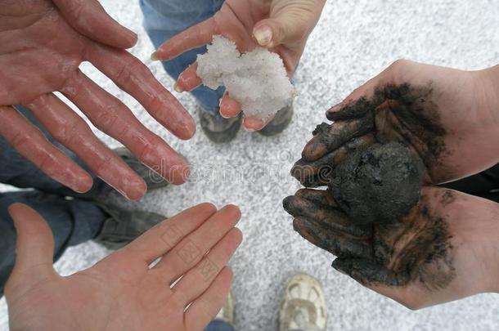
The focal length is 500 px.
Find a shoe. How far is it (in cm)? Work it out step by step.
Pixel: (124, 225)
Endpoints: (94, 239), (164, 216)
Span in the image = √((164 - 94)² + (239 - 216)²) = 74 px
True span ≈ 14.0 cm
Depth = focal length · true span / span in the image = 500 · 14.0 / 74 = 94.6 cm
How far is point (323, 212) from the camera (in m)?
0.72
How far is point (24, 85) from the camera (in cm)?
69.9
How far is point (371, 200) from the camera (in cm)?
67.9
